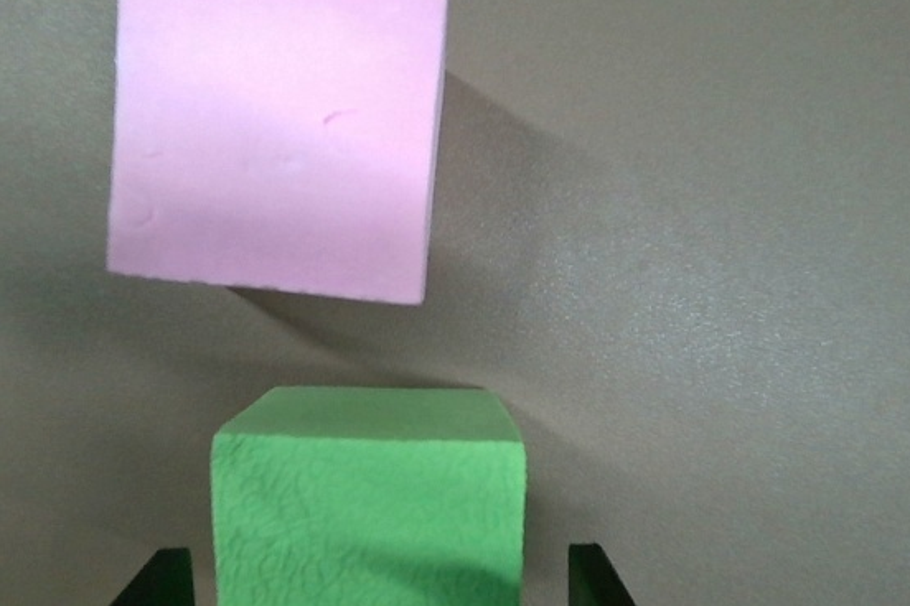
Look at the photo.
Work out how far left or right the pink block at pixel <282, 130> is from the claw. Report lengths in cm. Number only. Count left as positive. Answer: +1.5
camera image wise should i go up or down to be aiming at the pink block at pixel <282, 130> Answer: up
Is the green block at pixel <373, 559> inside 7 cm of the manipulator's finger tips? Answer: Yes.
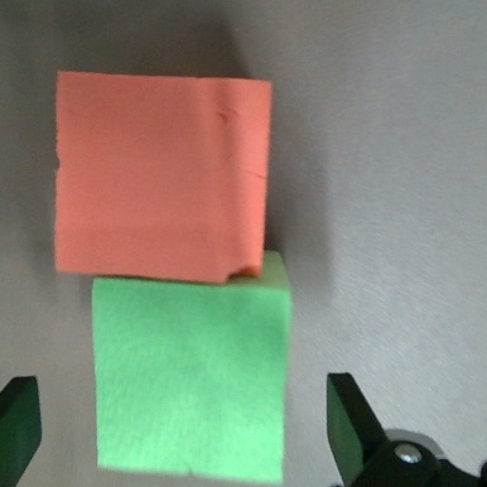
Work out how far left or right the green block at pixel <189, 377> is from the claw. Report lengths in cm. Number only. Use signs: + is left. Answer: -0.3
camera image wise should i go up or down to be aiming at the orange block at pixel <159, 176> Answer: up
